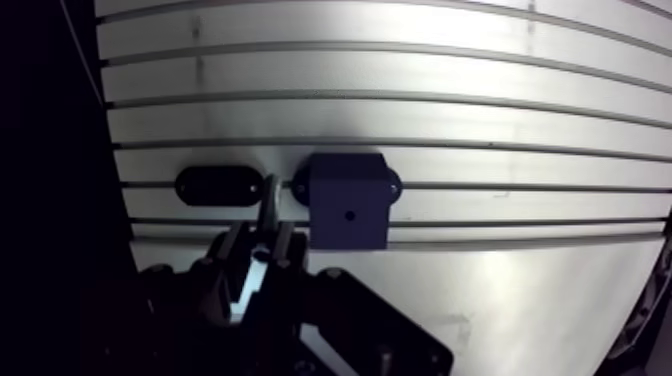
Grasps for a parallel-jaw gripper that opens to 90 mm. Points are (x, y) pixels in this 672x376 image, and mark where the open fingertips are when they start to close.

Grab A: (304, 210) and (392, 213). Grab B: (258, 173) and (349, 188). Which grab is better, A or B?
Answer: A

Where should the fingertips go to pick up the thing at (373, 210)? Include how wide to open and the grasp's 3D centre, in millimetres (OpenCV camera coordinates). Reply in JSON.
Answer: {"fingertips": [[303, 200], [393, 202]], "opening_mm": 90, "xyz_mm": [17, 3, 382]}

